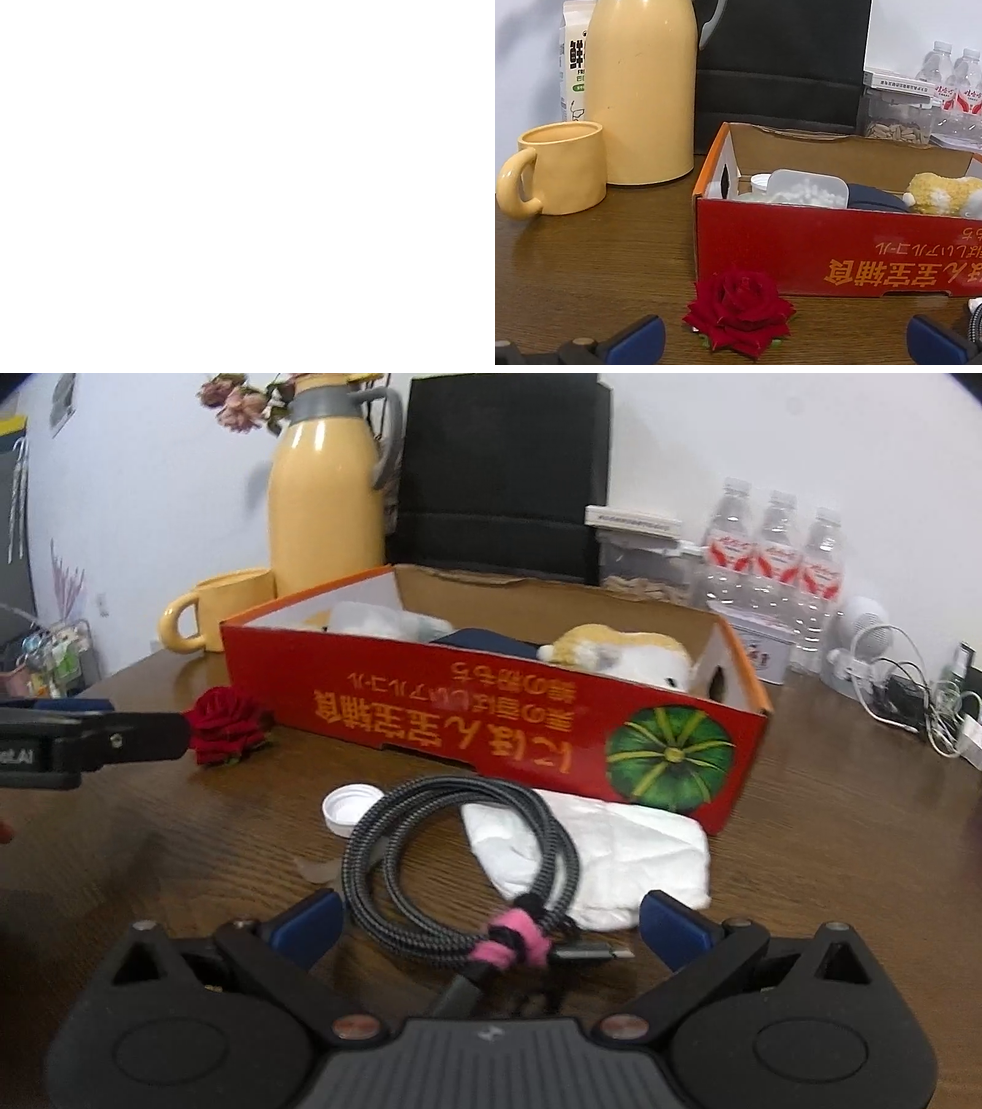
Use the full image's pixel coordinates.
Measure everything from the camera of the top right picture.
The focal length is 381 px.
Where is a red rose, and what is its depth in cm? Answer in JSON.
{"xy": [739, 315], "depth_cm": 20.0}
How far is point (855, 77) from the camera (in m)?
0.512
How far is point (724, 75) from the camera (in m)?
0.510
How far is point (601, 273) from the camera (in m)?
0.260
